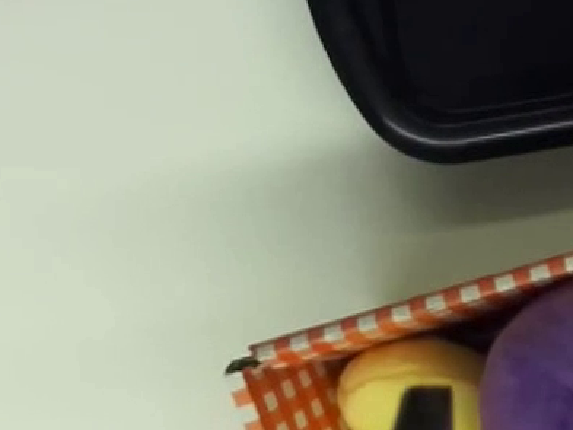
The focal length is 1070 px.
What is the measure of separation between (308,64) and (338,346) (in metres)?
0.132

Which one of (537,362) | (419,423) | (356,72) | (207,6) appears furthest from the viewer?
(207,6)

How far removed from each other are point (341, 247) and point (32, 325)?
129 mm

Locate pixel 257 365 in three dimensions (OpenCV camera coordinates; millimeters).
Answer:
(-8, 45, 328)

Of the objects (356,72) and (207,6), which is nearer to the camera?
(356,72)

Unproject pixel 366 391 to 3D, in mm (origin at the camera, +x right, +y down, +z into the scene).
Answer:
(25, 56, 338)

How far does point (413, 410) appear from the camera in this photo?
14.3cm

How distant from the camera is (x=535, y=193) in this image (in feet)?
1.299

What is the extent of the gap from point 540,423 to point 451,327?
0.077m

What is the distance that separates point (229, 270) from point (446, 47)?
0.397ft

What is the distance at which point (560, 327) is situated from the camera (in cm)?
29.6

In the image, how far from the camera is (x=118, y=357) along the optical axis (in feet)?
1.470

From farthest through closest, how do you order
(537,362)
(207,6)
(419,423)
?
1. (207,6)
2. (537,362)
3. (419,423)

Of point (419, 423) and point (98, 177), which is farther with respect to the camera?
point (98, 177)

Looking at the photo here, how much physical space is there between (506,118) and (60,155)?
0.580ft

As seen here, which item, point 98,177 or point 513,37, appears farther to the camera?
point 98,177

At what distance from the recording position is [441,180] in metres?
0.405

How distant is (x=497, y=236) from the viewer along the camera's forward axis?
40.2 centimetres

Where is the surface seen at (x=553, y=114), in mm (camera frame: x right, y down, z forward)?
(91, -35, 362)

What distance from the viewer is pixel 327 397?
1.170ft

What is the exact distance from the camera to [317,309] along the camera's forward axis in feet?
1.391

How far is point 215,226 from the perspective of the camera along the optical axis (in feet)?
1.412

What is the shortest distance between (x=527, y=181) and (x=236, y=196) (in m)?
0.112
